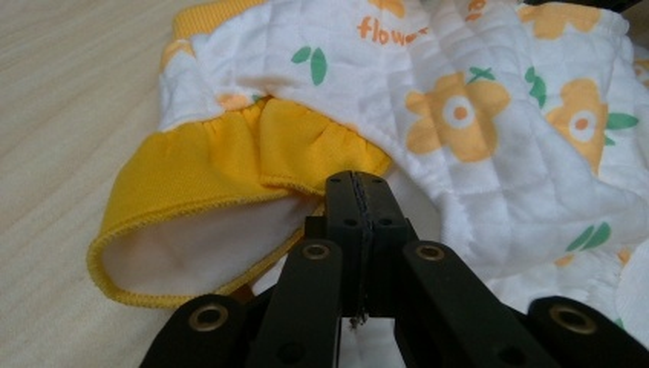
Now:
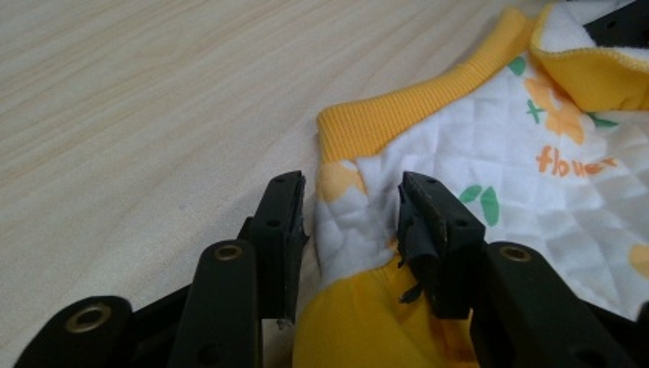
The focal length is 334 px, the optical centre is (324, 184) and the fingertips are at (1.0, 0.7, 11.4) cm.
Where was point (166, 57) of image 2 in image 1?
[53, 11]
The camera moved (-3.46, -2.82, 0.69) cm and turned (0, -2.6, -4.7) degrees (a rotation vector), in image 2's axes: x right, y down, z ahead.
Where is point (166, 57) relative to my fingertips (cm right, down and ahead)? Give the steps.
In image 1: (53, 11)
Lens distortion: small
Without the rotation = (53, 11) rotated by (0, 2.6, 4.7) degrees = (92, -3)
Shift in x = 92 - 166 = -74 px
Pixels from centre = 92 - 324 = -232 px
Depth = (focal length * move right - pixels from centre * move ahead) / shift = (334 * (-3.46) - (-232) * 0.69) / (-74) = (-1155.64 - (-160.08)) / (-74) = -995.56 / (-74) = 13.5 cm
Right of the camera = (x - centre x) * depth / focal length = (166 - 324) * 13.5 / 334 = -6.4 cm
Down from the camera = (y - centre y) * depth / focal length = (57 - 184) * 13.5 / 334 = -5.1 cm
From the fingertips = (right, down, depth) - fingertips = (-6.4, -5.1, 13.5) - (1.0, 0.7, 11.4) = (-7.4, -5.8, 2.1) cm
If I closed now, would that point be between the fingertips? no
